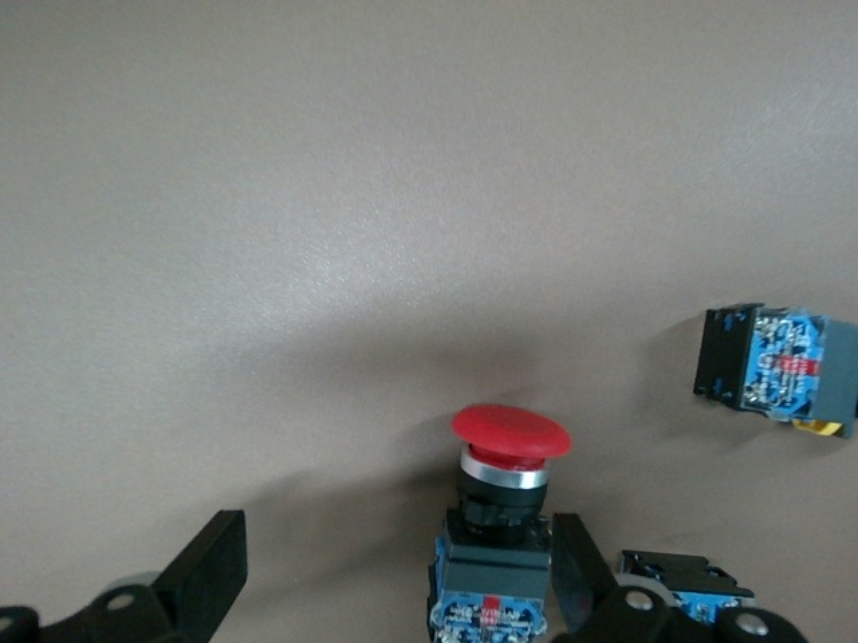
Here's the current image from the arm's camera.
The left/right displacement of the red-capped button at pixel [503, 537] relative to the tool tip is 3.3cm right.
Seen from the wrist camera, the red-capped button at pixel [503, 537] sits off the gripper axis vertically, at 0.5cm down.
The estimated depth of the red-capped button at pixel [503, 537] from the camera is 16.4cm.
